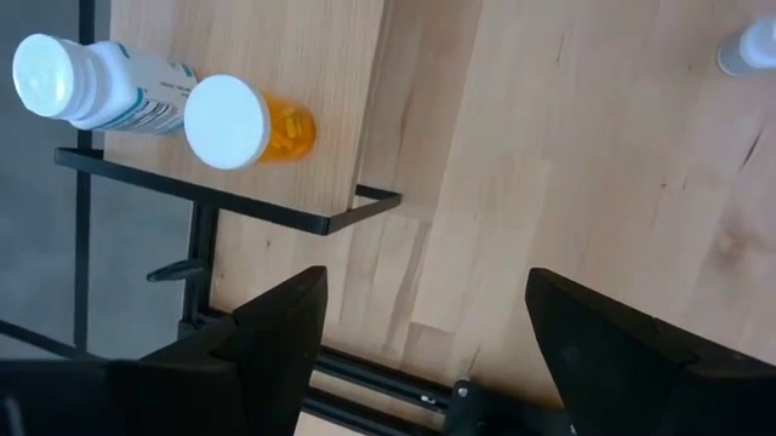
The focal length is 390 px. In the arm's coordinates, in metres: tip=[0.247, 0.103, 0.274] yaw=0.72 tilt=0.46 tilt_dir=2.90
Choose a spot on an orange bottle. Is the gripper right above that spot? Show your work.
Orange bottle: pixel (247, 124)
Where the gripper would land: (484, 248)
Error right in the image ≈ -0.100 m
Error up in the image ≈ 0.070 m
Image right, in the arm's axes = (cos(yaw), sin(yaw)) = (cos(0.72), sin(0.72)) = (0.752, 0.659)
Image up, in the arm's axes = (-sin(yaw), cos(yaw)) = (-0.659, 0.752)
Move = error right · image right + error up · image up = -0.100 · (0.752, 0.659) + 0.070 · (-0.659, 0.752) = (-0.121, -0.013) m
New position = tip + move = (0.247, 0.103) + (-0.121, -0.013) = (0.126, 0.090) m
Distance to move = √((-0.121)² + (-0.013)²) = 0.122 m
Lined up (within 0.02 m)? 0.122 ≥ 0.02, so no
